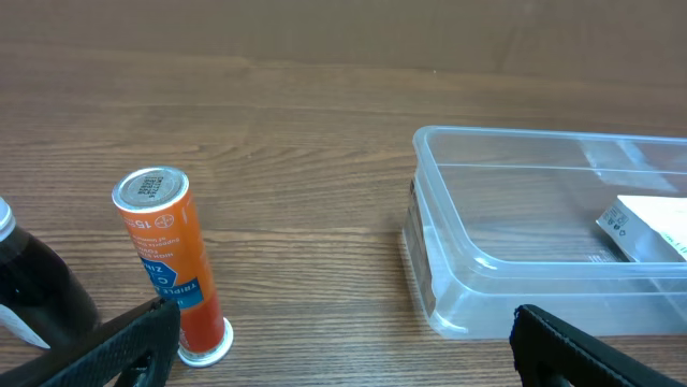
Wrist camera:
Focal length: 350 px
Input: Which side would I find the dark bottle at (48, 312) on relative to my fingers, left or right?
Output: left
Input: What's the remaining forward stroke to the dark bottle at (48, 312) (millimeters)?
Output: 61 mm
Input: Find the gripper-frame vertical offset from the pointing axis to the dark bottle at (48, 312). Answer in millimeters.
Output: 60 mm down
